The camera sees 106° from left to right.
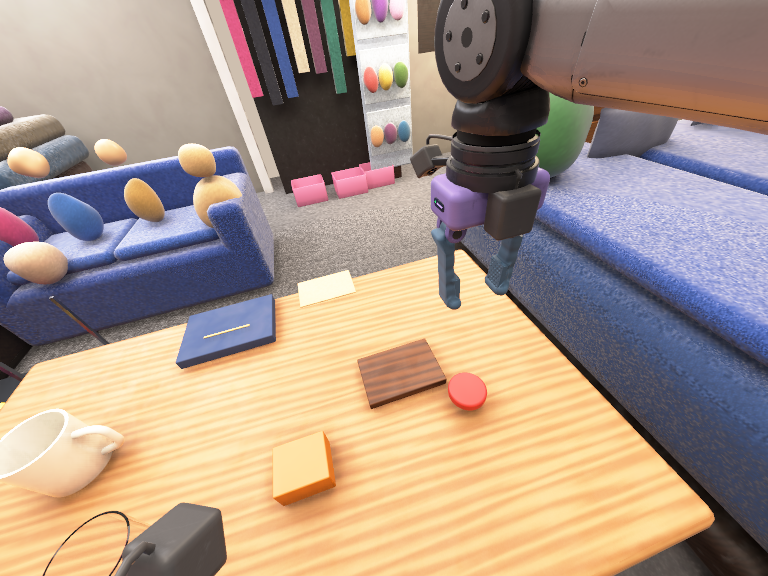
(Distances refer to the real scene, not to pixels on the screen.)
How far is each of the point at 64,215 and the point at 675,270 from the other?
254.7cm

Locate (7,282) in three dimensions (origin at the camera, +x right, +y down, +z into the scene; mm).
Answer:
(-1921, -28, 1474)

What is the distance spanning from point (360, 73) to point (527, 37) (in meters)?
2.72

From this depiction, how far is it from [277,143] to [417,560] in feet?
10.24

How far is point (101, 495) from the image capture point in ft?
1.32

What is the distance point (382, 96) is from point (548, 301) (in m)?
2.28

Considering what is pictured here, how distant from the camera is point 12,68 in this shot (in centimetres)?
214.2

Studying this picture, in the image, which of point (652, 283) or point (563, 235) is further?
point (563, 235)

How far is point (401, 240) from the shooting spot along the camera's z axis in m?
2.14

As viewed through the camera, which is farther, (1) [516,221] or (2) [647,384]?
(2) [647,384]

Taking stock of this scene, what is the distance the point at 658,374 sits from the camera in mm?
734

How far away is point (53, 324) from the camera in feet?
5.26

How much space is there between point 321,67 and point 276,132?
2.231 feet

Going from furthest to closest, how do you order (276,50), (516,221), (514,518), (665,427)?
(276,50), (665,427), (514,518), (516,221)

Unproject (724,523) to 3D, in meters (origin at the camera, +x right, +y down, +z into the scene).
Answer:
(0.833, 0.576, 0.706)

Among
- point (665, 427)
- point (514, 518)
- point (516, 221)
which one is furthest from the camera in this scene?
point (665, 427)

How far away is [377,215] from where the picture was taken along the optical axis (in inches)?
97.54

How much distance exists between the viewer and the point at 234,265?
1.70m

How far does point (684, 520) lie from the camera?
1.059ft

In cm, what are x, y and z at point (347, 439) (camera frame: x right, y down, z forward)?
(-5.4, 22.3, 42.5)

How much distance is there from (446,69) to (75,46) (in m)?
3.50

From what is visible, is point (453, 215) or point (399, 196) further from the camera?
point (399, 196)

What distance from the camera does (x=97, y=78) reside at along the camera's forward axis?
2.30 m
